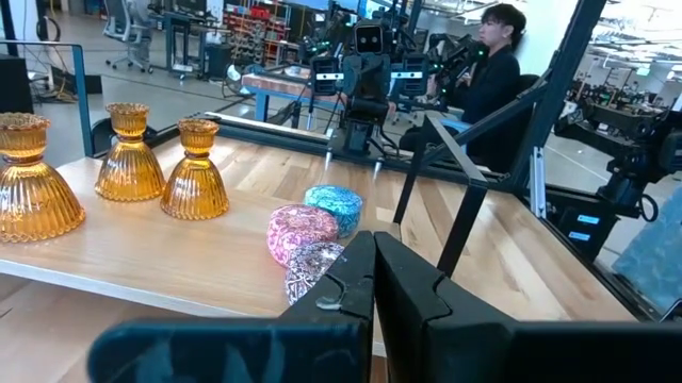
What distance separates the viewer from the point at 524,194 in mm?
761

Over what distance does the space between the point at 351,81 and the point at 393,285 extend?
0.538m

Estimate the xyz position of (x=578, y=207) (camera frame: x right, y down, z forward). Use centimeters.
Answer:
(51.1, 2.9, 74.5)

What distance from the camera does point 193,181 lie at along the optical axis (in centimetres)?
36.0

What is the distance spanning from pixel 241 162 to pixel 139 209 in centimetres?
28.5

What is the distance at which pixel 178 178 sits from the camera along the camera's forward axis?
36.0cm

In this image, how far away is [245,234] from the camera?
351 mm

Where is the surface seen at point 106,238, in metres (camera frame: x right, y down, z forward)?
(-0.207, 0.038, 0.297)

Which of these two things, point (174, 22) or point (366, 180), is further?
point (174, 22)

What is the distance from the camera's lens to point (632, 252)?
5.924 feet

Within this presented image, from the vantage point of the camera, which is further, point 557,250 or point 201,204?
point 557,250

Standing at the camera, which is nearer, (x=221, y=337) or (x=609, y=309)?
(x=221, y=337)

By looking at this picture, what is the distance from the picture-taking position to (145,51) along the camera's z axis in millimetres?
3888

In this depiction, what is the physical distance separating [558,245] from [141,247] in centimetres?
59.1

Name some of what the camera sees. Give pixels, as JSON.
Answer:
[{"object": "person", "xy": [496, 59]}]

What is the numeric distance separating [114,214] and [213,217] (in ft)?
0.301

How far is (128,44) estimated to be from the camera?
151.99 inches

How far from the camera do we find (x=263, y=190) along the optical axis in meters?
0.527
